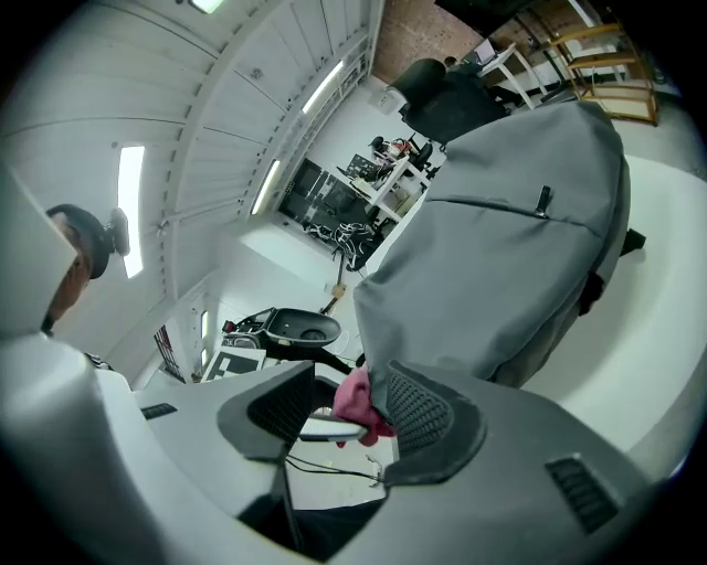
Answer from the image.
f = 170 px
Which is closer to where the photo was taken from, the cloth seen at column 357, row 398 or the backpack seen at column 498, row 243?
the backpack
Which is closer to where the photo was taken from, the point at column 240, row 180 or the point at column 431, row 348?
the point at column 431, row 348
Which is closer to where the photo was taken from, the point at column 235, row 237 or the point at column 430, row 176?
the point at column 430, row 176
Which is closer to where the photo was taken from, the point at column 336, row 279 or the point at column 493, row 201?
the point at column 493, row 201
